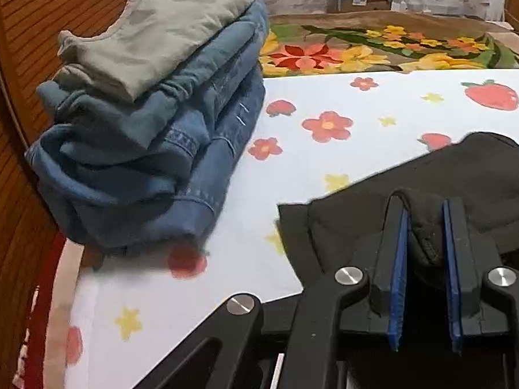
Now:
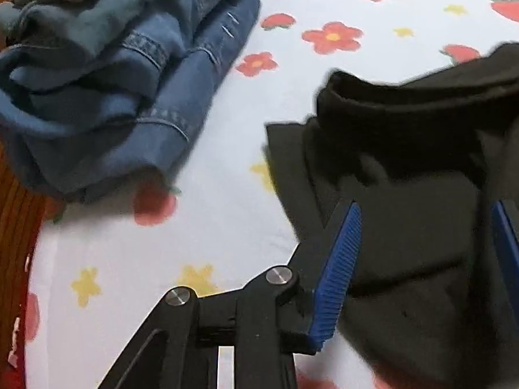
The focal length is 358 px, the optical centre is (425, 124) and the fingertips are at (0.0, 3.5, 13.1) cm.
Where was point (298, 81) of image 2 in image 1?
[300, 165]
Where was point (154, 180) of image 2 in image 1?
[187, 243]
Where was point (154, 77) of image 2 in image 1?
[189, 164]
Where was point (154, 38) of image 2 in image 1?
[188, 133]
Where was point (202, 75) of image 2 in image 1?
[223, 159]
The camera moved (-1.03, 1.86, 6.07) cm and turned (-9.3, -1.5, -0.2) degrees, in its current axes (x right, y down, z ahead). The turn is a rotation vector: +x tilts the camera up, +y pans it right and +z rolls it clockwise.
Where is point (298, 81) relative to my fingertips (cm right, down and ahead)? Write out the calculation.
Same point in image 1: (300, 165)
Lens distortion: too large to triangulate
Depth by eye ≈ 24.9 cm
Right of the camera ≈ -9.3 cm
Down from the camera ≈ -3.1 cm
From the fingertips = (right, down, depth) − fingertips = (-9.3, -3.1, 24.9) − (0.0, 3.5, 13.1) = (-9.3, -6.6, 11.8) cm
If I closed now, would that point be between the fingertips? no
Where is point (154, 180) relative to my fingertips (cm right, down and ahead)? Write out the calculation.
Same point in image 1: (187, 243)
Lens distortion: large, but it has little effect on this depth
With the camera's turn undone = (187, 243) rotated by (9.3, 1.5, 0.2) degrees = (209, 179)
Parallax in x = 209 − 154 = 55 px
Pixels from centre = 209 − 425 = -216 px
Depth = (focal length × move right − pixels from centre × move ahead) / parallax = (358 × (-1.03) − (-216) × 6.07) / 55 = (-368.74 − (-1311.12)) / 55 = 942.38 / 55 = 17.1 cm
Right of the camera ≈ -16.7 cm
Down from the camera ≈ 3.5 cm
From the fingertips = (right, down, depth) − fingertips = (-16.7, 3.5, 17.1) − (0.0, 3.5, 13.1) = (-16.7, 0.0, 4.0) cm
If I closed now, would that point be between the fingertips? no
